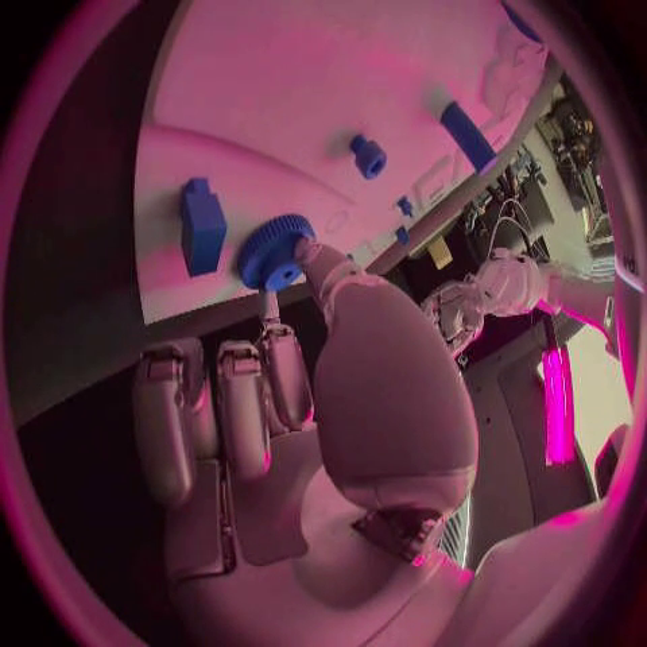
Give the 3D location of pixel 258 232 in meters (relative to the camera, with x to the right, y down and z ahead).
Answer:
(-0.035, -0.043, 0.100)

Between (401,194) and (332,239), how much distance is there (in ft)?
0.30

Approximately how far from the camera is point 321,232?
0.501 ft

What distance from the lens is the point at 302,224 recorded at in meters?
0.11

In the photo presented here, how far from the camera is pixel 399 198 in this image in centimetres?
18.1

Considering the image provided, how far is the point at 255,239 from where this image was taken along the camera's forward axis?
10.0cm

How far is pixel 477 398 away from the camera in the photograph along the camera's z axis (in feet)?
5.11

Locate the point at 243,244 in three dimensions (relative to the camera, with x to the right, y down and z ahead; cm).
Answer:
(-4.6, -3.9, 10.4)

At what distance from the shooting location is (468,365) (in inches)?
81.14

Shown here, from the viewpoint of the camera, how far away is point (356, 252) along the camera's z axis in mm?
262

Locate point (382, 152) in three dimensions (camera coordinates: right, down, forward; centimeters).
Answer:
(2.8, -5.8, 6.2)

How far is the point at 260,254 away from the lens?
10.4 centimetres

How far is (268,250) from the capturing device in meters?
0.10
